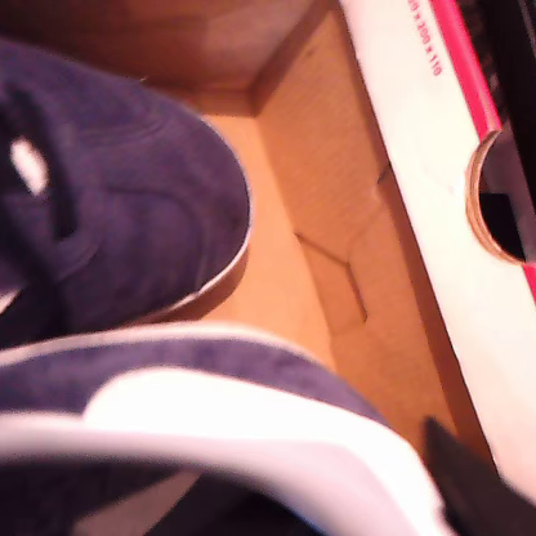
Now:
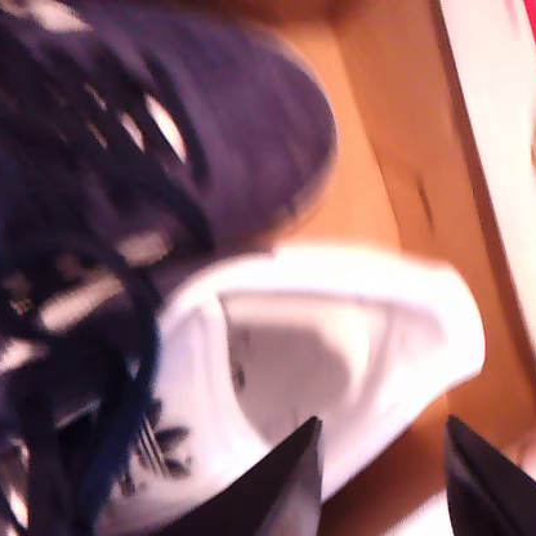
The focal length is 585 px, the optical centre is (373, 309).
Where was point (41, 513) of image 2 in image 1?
out of view
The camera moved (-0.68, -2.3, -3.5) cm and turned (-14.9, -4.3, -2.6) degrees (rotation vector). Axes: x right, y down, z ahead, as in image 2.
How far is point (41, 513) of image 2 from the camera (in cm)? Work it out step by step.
Match in image 1: out of view, so can't triangulate
Depth: about 12.9 cm
